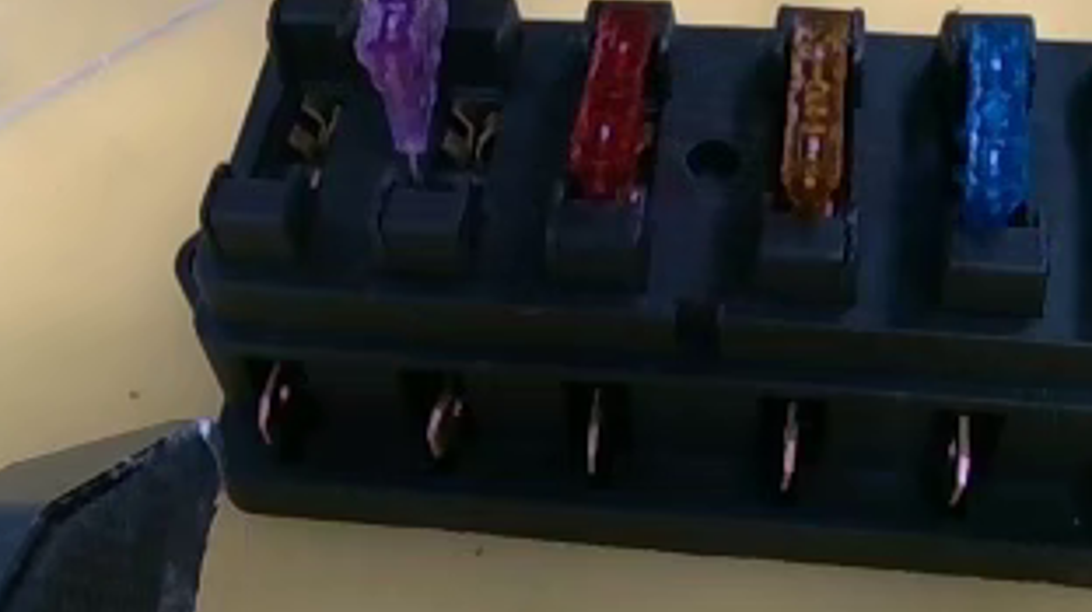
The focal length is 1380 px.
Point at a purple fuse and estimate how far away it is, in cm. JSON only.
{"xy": [400, 29], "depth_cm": 11.4}
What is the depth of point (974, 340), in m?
0.116
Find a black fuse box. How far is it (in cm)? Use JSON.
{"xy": [456, 344], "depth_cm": 12.5}
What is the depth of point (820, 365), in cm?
12.1
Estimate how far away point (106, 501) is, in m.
0.081
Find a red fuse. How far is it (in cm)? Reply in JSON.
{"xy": [610, 117], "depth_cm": 12.2}
